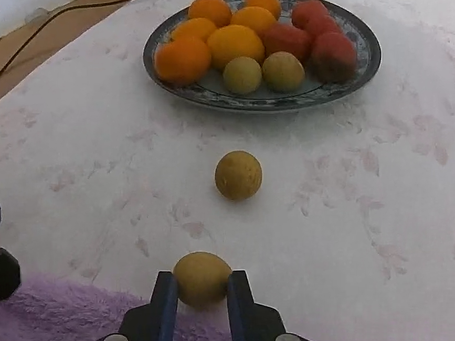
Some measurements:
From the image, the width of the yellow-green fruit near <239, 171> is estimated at 1 inch.
